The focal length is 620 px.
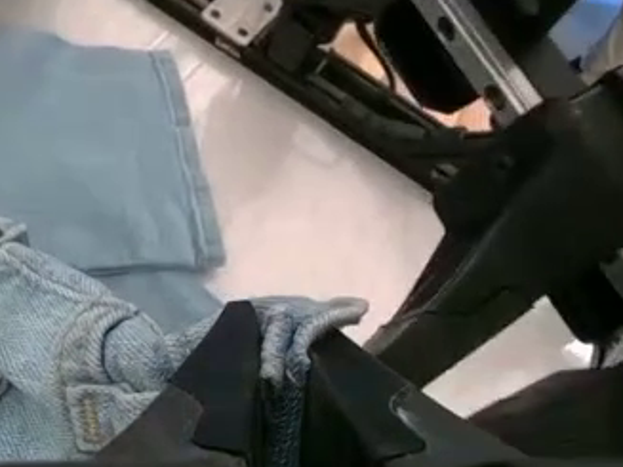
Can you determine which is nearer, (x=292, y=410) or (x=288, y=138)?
(x=292, y=410)

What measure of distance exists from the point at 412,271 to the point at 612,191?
1.311 feet

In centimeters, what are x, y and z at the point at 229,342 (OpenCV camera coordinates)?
(-1.2, 1.6, 8.8)

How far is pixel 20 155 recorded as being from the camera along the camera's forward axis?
39.8 cm

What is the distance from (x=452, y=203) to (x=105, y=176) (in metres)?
0.324

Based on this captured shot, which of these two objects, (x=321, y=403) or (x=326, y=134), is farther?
(x=326, y=134)

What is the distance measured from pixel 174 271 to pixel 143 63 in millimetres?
196

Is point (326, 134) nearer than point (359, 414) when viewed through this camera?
No

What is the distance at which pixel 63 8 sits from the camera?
50.3cm

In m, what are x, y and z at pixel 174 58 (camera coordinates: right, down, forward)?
(-0.120, -0.153, 0.525)

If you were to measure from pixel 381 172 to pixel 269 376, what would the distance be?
508 mm

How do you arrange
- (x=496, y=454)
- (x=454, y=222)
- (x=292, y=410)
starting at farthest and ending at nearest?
(x=454, y=222)
(x=292, y=410)
(x=496, y=454)

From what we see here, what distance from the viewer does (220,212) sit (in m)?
0.472

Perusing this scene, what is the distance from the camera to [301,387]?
8.5cm

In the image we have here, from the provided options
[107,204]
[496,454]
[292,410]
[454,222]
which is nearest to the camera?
[496,454]

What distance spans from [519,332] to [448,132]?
0.181m

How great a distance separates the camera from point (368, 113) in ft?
1.926

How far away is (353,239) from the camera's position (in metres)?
0.519

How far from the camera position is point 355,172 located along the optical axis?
56.6 centimetres

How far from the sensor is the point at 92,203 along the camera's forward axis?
41.5 cm

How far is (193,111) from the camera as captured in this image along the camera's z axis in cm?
51.2

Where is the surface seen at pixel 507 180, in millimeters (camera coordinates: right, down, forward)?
(42, -12, 144)

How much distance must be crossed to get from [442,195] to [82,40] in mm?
422
